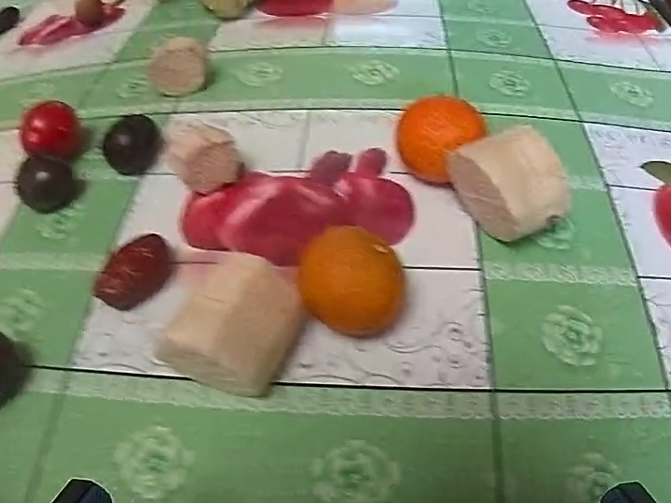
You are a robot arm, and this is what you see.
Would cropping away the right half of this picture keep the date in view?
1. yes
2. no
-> 1. yes
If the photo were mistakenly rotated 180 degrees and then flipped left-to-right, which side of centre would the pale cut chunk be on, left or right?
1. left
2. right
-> 1. left
